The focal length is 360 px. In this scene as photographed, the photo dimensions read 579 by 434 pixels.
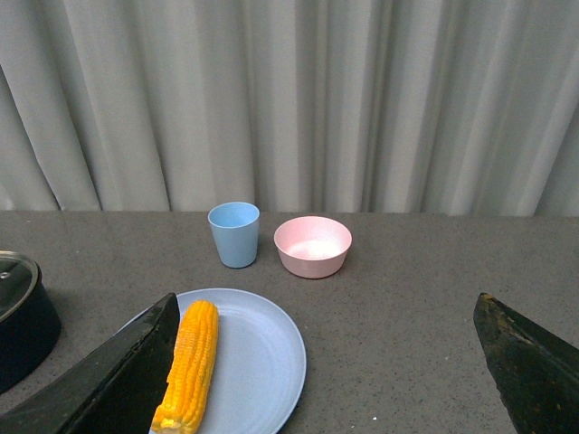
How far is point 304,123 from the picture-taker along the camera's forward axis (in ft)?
2.08

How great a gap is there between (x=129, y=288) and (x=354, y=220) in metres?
0.41

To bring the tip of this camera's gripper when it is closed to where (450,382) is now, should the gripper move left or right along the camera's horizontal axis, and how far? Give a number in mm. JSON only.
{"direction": "right", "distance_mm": 165}

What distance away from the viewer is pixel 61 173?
0.67 m

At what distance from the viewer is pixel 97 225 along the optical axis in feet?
2.22

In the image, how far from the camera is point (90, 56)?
0.55 m

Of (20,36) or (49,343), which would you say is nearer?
(49,343)

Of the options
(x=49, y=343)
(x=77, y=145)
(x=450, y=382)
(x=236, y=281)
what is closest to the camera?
(x=450, y=382)

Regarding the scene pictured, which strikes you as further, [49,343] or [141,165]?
[141,165]

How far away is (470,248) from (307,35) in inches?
17.34

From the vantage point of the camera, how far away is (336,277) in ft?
1.77

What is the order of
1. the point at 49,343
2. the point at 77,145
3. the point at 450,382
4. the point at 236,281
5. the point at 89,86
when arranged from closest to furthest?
the point at 450,382
the point at 49,343
the point at 236,281
the point at 89,86
the point at 77,145

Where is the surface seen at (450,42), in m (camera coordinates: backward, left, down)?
(-0.580, -0.262, -0.290)

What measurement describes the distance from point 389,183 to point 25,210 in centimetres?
73.6

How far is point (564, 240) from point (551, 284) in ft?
0.48

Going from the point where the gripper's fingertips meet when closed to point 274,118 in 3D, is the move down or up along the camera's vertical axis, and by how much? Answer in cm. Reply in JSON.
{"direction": "up", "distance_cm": 20.2}

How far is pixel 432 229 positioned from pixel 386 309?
0.24 metres

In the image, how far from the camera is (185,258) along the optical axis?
0.59 m

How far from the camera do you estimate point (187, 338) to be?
0.39m

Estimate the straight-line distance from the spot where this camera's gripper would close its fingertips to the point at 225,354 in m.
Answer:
0.35

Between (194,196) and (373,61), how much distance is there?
40.2 centimetres

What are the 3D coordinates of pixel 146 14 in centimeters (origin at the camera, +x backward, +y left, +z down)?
(-55.3, 22.3, -32.0)

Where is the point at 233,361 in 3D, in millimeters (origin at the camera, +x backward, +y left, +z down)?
(-406, 63, 158)

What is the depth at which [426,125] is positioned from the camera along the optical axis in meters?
0.64

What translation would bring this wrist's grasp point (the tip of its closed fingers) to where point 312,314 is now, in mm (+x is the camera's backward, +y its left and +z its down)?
(-375, -22, 100)

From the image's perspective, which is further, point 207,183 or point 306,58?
point 207,183

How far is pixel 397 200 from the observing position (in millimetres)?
709
